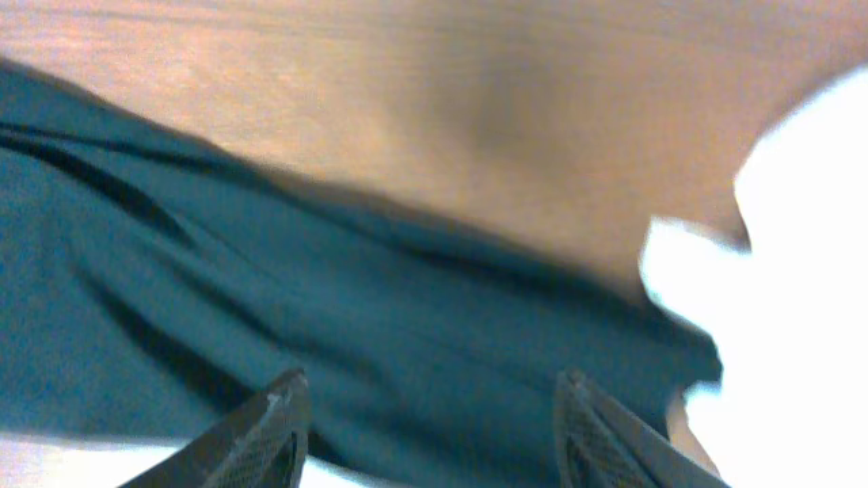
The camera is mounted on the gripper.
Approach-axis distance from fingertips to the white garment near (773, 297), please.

4.9 inches

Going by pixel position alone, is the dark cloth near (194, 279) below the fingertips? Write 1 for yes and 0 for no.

0

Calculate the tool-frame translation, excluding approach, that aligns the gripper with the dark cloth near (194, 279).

left: 4.8 inches; down: 1.6 inches

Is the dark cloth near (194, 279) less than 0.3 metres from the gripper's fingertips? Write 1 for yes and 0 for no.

1

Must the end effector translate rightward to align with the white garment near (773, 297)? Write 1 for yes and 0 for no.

1

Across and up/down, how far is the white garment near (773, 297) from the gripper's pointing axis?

right: 7.0 inches; down: 2.0 inches

